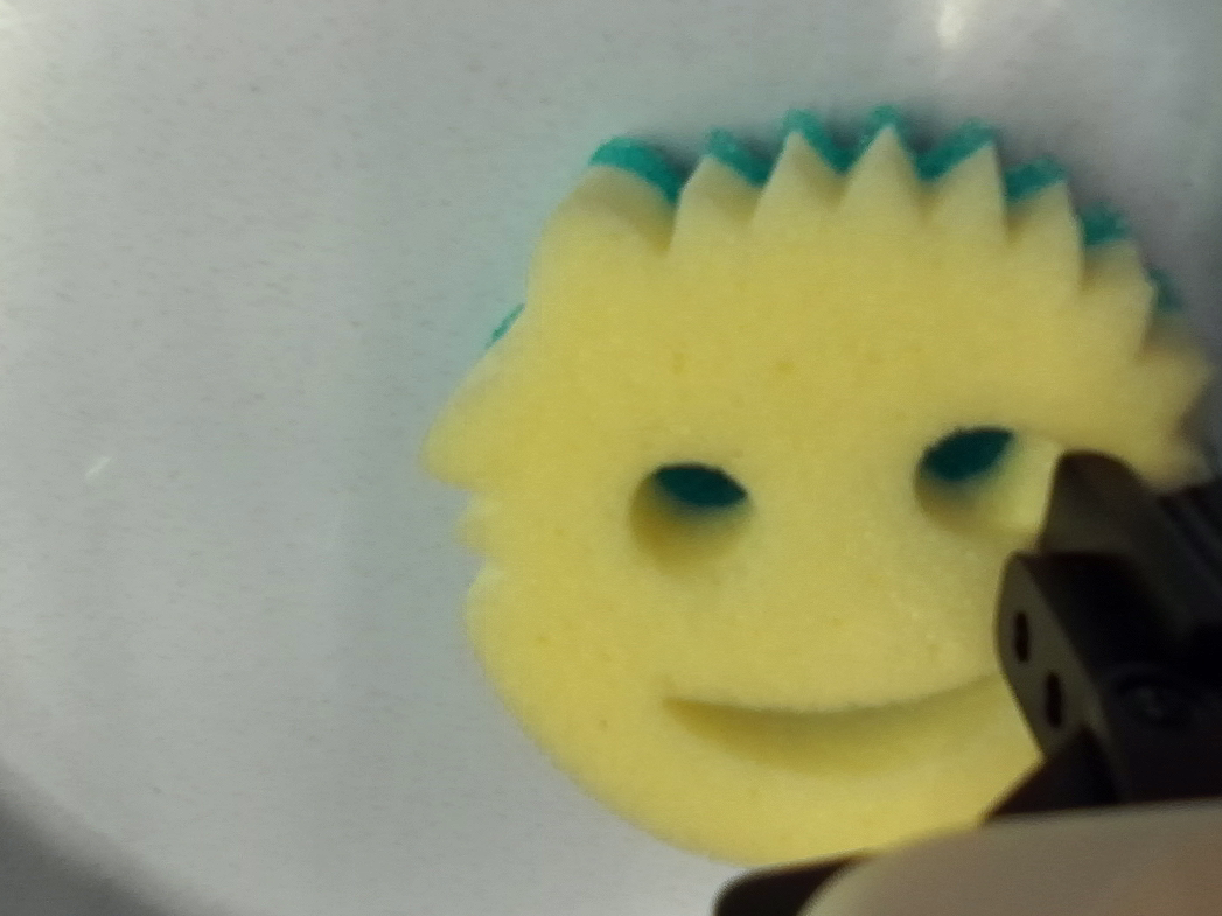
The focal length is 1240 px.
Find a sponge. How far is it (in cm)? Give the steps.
Pixel: (793, 610)
Opposite edges: (612, 811), (990, 138)
Size in the image = sqrt((990 - 612)^2 + (811 - 138)^2) = 772 px
Actual size: about 10.0 cm
Depth = focal length * actual size / size in the image = 1240 * 10.0 / 772 = 16.1 cm
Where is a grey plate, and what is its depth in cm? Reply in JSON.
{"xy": [102, 550], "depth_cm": 20.4}
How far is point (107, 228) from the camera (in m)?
0.18
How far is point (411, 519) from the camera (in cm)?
20.1
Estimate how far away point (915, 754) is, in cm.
16.9
